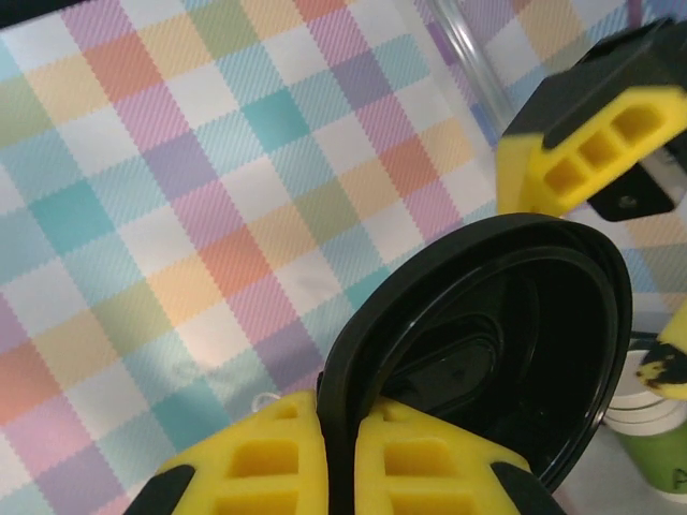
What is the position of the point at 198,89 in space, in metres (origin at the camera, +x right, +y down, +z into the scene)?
(-0.229, -0.279, 0.689)

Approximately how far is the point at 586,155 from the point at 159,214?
643 mm

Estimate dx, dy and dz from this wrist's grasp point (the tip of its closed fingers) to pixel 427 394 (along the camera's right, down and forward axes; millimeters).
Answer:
(22, 0, 15)

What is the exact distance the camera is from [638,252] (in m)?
0.720

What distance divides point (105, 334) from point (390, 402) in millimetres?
660

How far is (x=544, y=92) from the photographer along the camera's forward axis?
0.152 metres

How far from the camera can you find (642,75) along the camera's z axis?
0.114 metres

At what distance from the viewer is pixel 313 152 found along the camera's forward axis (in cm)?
73.0

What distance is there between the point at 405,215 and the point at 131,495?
626 mm

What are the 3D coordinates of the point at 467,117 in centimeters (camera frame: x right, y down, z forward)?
(25.0, -27.3, 80.9)

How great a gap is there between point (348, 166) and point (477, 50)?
1.120ft

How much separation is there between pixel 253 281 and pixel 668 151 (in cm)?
59.0

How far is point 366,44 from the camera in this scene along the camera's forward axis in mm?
768

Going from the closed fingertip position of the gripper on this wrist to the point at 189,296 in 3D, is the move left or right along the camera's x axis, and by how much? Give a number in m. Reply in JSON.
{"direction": "left", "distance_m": 0.234}

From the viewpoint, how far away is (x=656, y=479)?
45.6 cm

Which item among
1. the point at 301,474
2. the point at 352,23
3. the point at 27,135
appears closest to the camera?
the point at 301,474

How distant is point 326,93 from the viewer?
74.3 centimetres

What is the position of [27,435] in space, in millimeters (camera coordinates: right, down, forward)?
(-444, 252, 597)

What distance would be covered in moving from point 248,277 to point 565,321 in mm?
611

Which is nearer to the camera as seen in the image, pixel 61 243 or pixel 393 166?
pixel 61 243

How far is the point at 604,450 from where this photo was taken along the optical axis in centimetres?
56.6

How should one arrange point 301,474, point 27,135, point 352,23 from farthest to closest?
1. point 352,23
2. point 27,135
3. point 301,474

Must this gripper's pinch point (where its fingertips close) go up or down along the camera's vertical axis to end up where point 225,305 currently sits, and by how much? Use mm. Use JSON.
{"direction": "down", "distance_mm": 39}

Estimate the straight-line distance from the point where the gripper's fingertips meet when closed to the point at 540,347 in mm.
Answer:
65

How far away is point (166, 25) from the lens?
683mm

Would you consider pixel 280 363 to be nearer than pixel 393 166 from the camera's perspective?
Yes

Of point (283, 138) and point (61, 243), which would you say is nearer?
point (61, 243)
